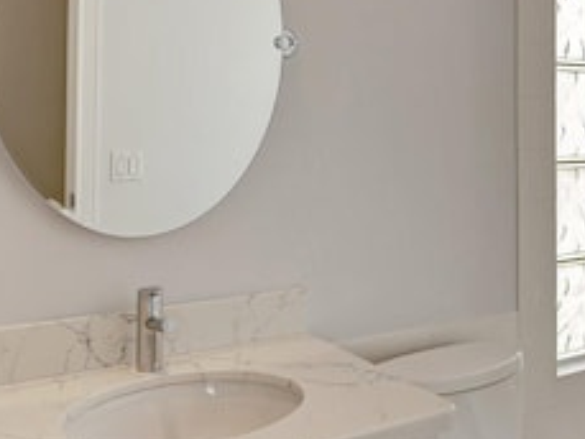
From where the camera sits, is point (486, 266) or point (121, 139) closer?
point (121, 139)

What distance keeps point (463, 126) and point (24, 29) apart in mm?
969

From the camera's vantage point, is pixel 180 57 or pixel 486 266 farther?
pixel 486 266

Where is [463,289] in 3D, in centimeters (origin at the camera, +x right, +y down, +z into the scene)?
(41, 16, 193)

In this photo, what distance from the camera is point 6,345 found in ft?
4.73

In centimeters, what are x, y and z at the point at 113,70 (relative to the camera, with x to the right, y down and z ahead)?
(-31, -27, 148)

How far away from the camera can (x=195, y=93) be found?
1558 millimetres

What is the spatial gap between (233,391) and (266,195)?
390mm

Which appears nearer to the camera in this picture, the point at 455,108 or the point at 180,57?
the point at 180,57

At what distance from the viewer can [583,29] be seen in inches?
83.7

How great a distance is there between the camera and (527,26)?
6.37ft

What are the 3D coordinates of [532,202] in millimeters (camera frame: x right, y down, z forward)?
(600, -43, 1991)

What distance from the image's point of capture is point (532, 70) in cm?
196

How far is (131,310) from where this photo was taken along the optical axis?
1.54 m

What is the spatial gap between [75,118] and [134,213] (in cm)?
20

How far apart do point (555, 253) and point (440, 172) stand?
43cm

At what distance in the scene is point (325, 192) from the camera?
1.73 meters

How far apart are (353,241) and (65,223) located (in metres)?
0.59

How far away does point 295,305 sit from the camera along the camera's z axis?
1.69 meters

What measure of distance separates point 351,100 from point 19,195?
677mm

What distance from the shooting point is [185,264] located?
1.59 metres
